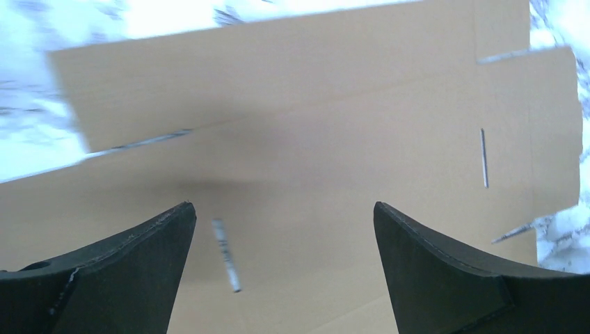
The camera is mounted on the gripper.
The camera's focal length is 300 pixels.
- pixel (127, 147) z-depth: 19cm
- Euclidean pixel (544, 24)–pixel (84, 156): 42cm
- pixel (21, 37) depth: 16cm
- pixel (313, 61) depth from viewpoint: 22cm
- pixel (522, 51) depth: 29cm
